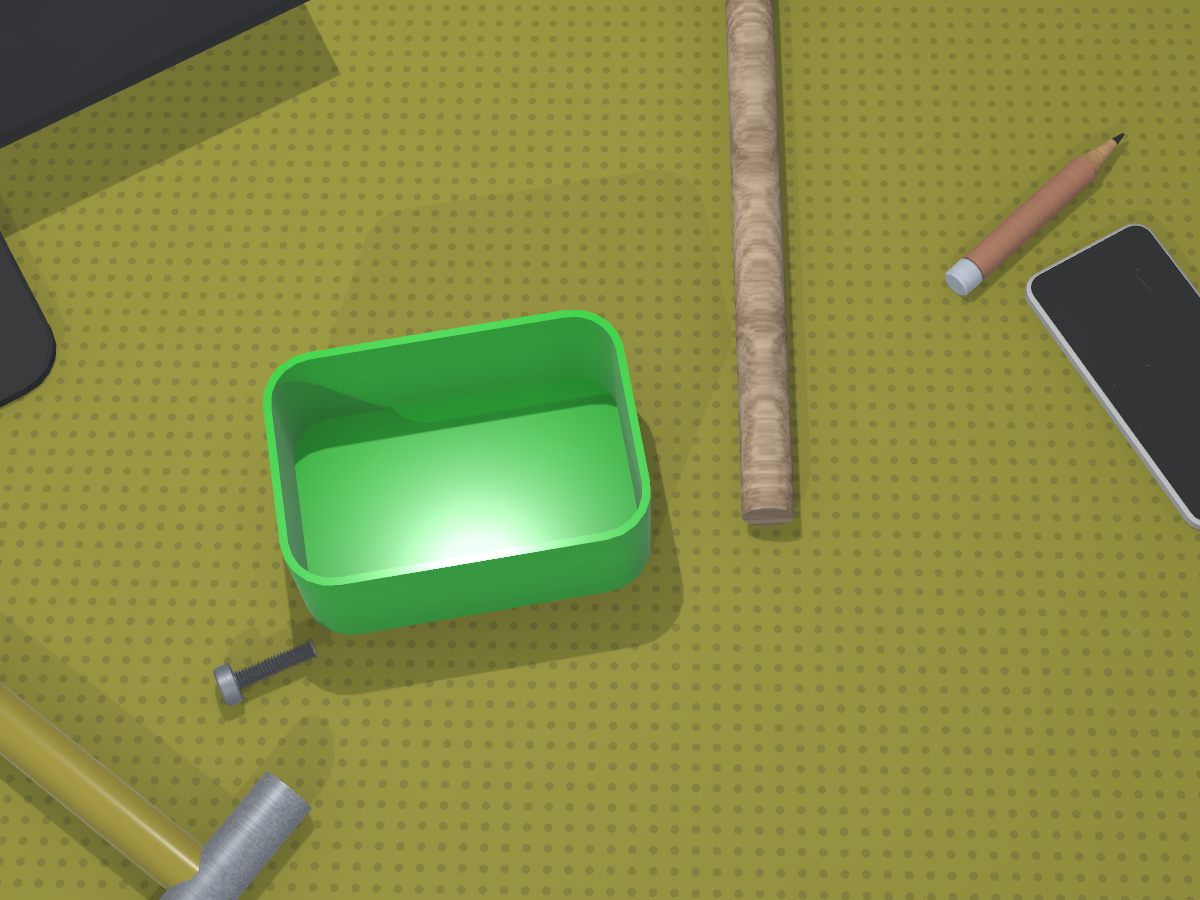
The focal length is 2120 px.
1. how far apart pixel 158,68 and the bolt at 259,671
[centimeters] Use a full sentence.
The distance from pixel 158,68 to the bolt at 259,671 is 29.5 cm.
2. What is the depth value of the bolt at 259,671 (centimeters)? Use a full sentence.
The distance from the camera to the bolt at 259,671 is 98.5 cm.
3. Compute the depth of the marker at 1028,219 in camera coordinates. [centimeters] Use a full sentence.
The distance from the camera to the marker at 1028,219 comes out to 106.4 cm.
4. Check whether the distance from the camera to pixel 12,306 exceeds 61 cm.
yes
